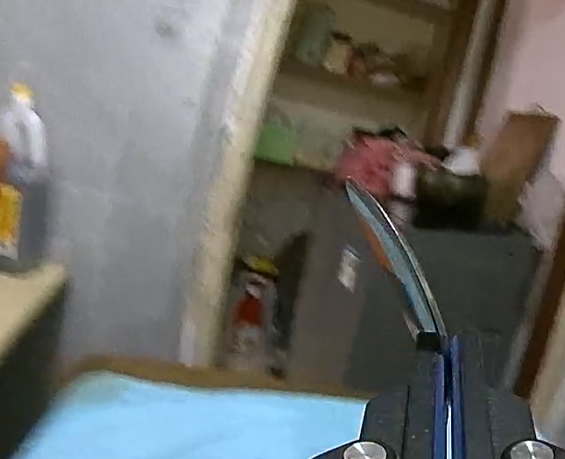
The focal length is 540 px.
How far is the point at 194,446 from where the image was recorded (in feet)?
1.409

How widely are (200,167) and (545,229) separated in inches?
32.74

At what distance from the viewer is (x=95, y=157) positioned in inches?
31.24

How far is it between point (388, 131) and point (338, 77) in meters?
0.303

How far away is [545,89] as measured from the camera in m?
1.480

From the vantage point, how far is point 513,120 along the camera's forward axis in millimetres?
1583

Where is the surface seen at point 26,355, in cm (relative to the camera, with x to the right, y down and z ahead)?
(-45.2, 20.8, 83.4)

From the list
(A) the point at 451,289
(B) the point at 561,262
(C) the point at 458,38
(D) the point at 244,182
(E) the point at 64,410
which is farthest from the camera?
(C) the point at 458,38

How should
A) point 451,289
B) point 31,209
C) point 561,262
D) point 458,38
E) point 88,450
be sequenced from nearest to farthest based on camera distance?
point 88,450 → point 31,209 → point 561,262 → point 451,289 → point 458,38

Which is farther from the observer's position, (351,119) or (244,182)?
(351,119)

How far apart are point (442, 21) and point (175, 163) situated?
1.697 metres

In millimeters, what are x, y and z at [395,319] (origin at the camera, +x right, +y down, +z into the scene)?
(271, 221, 1284)

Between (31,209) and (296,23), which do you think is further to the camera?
(296,23)

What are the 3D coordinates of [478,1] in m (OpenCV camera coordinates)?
(0.768, -0.952, 1.972)

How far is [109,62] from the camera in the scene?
766 millimetres

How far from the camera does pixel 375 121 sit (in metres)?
2.173

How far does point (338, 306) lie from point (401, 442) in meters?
1.342

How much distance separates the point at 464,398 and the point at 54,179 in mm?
810

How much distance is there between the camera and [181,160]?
813 millimetres

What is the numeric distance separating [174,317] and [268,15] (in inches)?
19.41

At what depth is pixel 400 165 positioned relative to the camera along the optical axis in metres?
1.606

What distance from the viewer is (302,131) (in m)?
2.143

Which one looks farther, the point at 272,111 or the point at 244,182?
the point at 272,111
